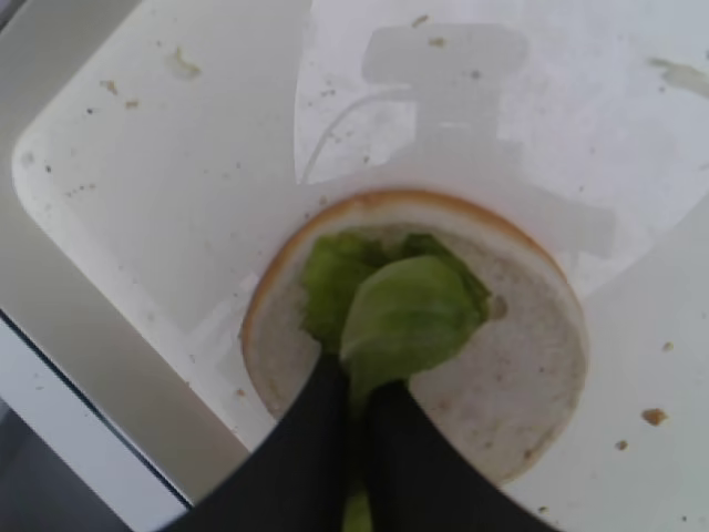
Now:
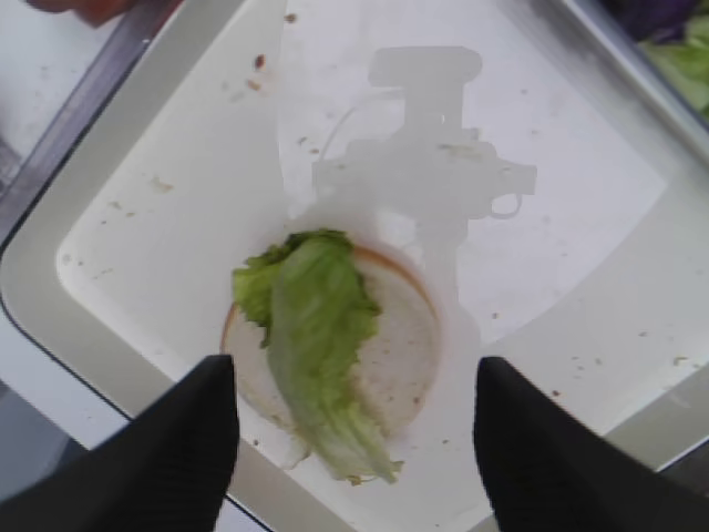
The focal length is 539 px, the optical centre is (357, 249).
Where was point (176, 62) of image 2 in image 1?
out of view
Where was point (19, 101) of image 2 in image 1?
out of view
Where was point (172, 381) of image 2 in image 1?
[161, 362]
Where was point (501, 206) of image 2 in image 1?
out of view
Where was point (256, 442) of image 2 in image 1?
hidden
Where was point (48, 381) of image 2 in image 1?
out of view
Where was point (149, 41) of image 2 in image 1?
out of view
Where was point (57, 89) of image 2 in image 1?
out of view
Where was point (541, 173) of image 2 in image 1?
out of view
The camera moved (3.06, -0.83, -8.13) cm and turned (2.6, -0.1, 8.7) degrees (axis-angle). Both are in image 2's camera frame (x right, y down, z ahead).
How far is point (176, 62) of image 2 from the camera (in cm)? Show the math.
Same point in image 1: out of view, so can't triangulate
Depth ≈ 20.6 cm
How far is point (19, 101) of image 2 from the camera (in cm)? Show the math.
Same point in image 1: out of view, so can't triangulate
Depth ≈ 22.2 cm
